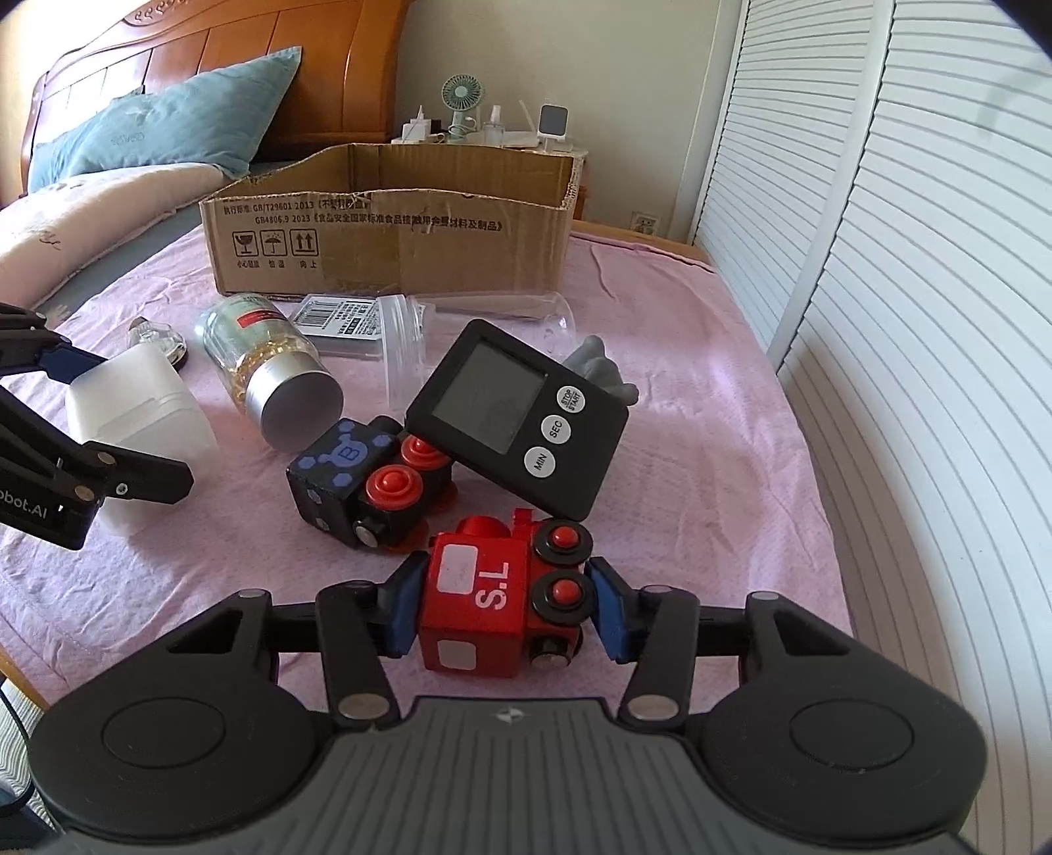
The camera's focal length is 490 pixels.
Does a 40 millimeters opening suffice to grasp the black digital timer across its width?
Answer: No.
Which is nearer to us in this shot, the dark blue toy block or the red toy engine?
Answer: red toy engine
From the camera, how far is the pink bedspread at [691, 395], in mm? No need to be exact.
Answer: 264
